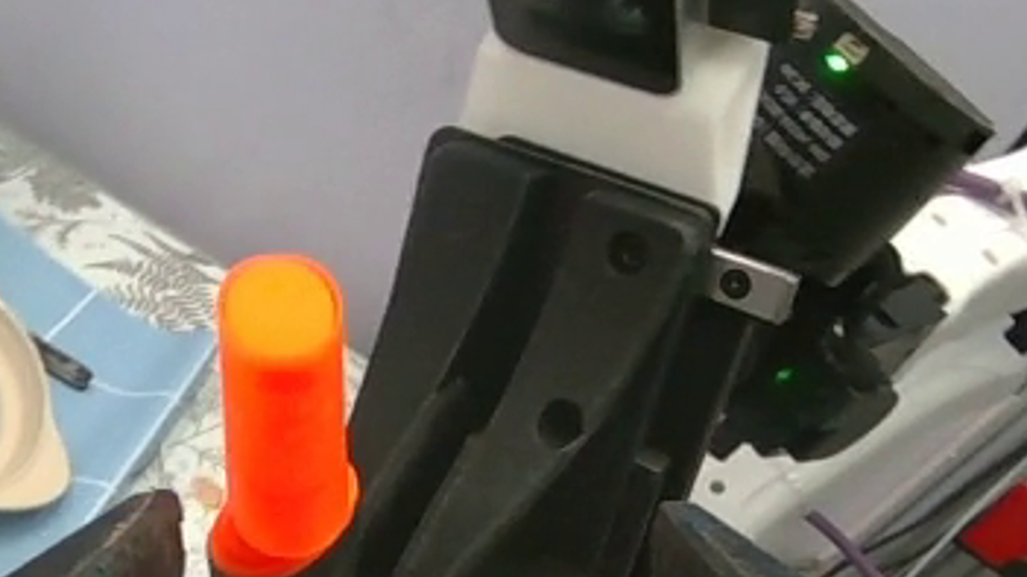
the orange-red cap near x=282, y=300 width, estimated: 15 mm
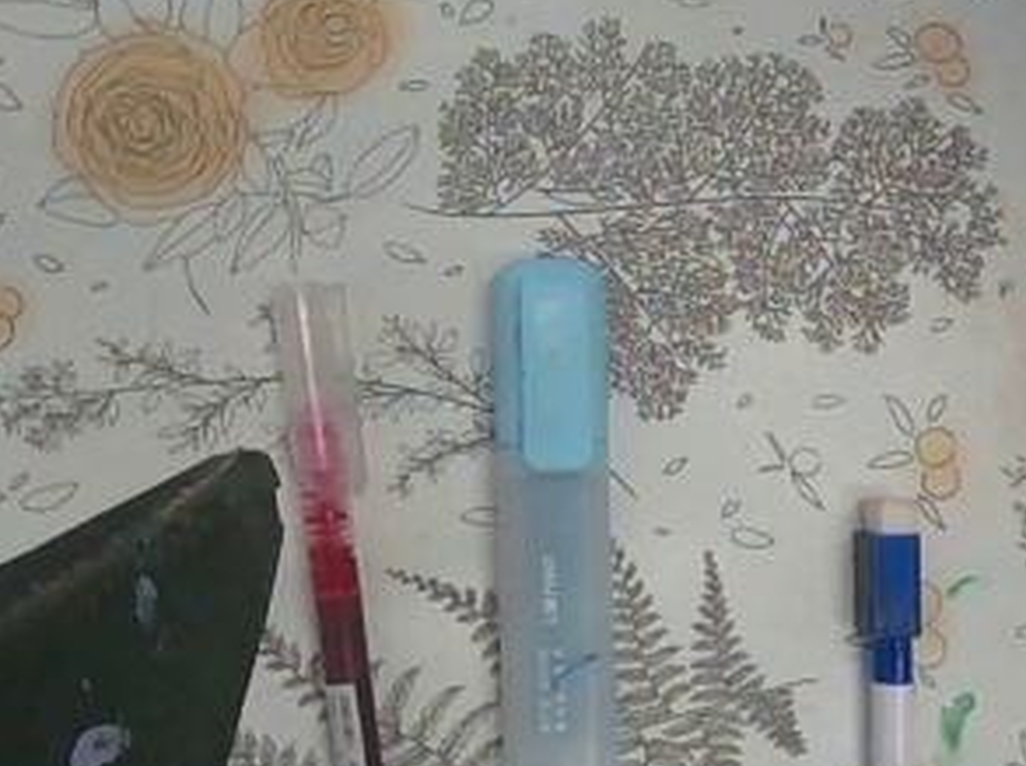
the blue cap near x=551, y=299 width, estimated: 23 mm
